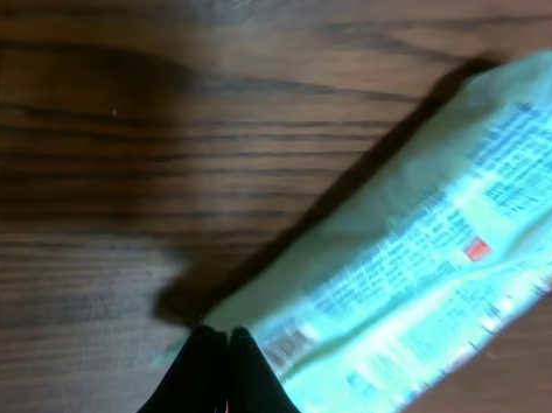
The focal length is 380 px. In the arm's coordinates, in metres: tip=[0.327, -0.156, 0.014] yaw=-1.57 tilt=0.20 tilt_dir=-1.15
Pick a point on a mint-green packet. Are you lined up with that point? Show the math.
Mint-green packet: pixel (420, 268)
Where the gripper would land: (205, 292)
Offset right in the picture ~ 0.053 m
Offset up in the picture ~ 0.017 m
Picture right, in the arm's axes = (cos(yaw), sin(yaw)) = (cos(-1.57), sin(-1.57)) = (0.001, -1.000)
Picture up, in the arm's axes = (-sin(yaw), cos(yaw)) = (1.000, 0.001)
Move = offset right * picture right + offset up * picture up = 0.053 * (0.001, -1.000) + 0.017 * (1.000, 0.001) = (0.017, -0.053) m
New position = tip + move = (0.327, -0.156) + (0.017, -0.053) = (0.344, -0.209) m
Length of the move = sqrt(0.017**2 + (-0.053)**2) = 0.056 m
Lined up (within 0.02 m)? 0.056 >= 0.02, so no
